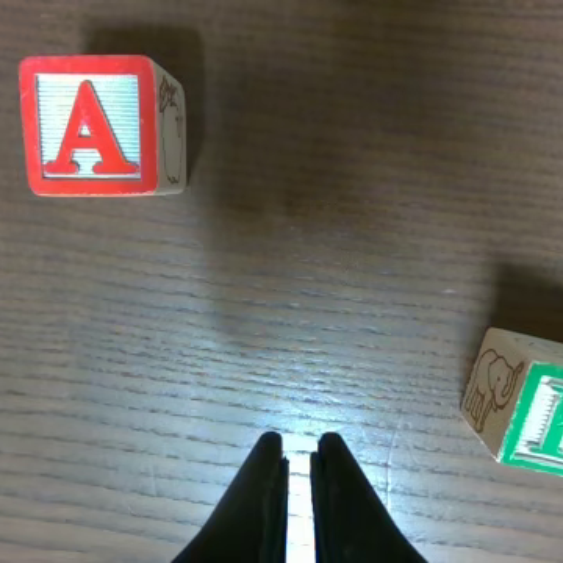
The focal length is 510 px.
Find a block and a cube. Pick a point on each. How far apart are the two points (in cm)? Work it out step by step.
Block: at (100, 100), depth ≈ 11.1 cm
Cube: at (549, 404), depth ≈ 12.3 cm
Gap in the image plane ≈ 12.5 cm
Depth gap = 12.3 - 11.1 = 1.2 cm
Total distance = √(gap in the image plane² + depth gap²) = √(12.5² + 1.2²) = 12.6 cm
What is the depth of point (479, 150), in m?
0.14
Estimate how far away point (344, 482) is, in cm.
7.5
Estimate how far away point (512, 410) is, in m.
0.12
